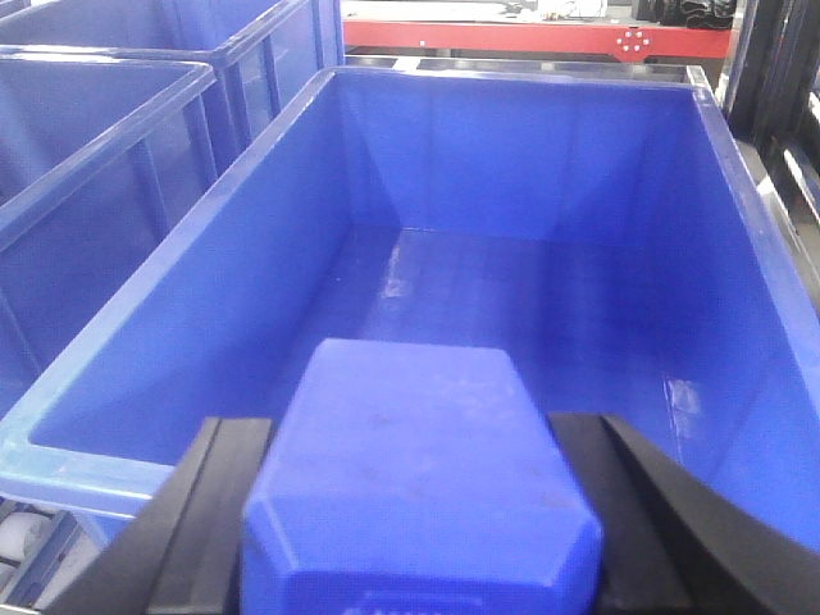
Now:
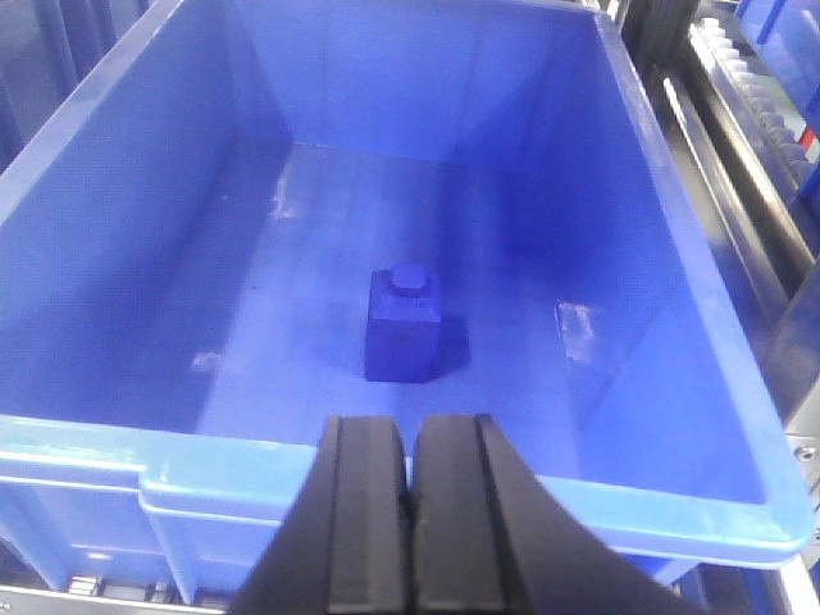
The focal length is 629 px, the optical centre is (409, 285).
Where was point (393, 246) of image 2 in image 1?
[495, 322]
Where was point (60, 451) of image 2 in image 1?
hidden
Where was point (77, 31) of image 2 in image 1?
[219, 141]
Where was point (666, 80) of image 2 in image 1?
[787, 151]
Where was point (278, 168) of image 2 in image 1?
[387, 251]
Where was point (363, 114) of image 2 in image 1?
[466, 199]
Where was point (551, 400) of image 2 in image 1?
hidden
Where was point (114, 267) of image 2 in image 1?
[237, 341]
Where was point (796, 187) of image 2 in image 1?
out of view
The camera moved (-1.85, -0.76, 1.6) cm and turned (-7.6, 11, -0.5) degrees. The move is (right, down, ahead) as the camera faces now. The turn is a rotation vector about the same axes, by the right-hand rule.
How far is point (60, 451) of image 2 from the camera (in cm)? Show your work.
In image 1: hidden, so can't triangulate
Estimated depth ~ 21.4 cm
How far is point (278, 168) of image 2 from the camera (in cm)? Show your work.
In image 1: (387, 251)
Lens distortion: small
Corrected for the turn = (387, 251) rotated by (7.6, -11, 0.5) degrees = (263, 163)
Shift in x = 263 - 278 = -15 px
Pixels from centre = 263 - 409 = -146 px
Depth = (focal length * move right - pixels from centre * move ahead) / shift = (629 * (-1.85) - (-146) * 1.6) / (-15) = (-1163.65 - (-233.6)) / (-15) = -930.05 / (-15) = 62.0 cm
